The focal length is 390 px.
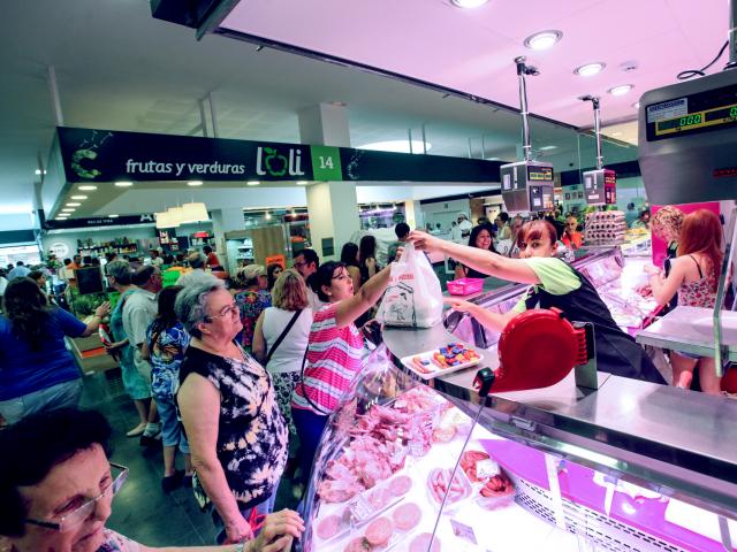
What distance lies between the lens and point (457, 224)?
50.0 ft

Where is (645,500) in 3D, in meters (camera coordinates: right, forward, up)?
(0.79, 1.12, -0.64)

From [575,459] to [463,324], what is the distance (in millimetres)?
1553

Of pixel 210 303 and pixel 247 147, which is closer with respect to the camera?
pixel 210 303

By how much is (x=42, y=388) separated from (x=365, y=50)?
366 centimetres

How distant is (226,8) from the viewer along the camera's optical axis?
1700 millimetres

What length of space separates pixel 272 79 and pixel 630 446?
571cm

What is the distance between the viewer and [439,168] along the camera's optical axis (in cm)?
913

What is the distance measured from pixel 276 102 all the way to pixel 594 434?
650 cm

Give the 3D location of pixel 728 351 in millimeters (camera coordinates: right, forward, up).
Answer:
(1280, 1399, -268)

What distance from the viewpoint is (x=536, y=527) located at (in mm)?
1325

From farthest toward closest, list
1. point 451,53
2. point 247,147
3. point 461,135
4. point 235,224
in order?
point 235,224 → point 461,135 → point 247,147 → point 451,53

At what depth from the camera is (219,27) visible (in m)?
2.18

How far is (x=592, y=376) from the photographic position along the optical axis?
103cm

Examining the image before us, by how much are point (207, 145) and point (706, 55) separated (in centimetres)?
563

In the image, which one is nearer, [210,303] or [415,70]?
[210,303]

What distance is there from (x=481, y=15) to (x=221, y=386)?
8.77 ft

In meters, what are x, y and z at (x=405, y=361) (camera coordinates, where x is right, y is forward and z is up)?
(0.14, 1.45, -0.32)

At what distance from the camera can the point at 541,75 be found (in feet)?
12.5

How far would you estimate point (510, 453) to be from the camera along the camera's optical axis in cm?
143

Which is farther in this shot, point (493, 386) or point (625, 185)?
point (625, 185)

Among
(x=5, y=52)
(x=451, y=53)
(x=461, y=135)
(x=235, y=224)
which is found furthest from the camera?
(x=235, y=224)

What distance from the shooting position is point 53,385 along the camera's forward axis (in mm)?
3256
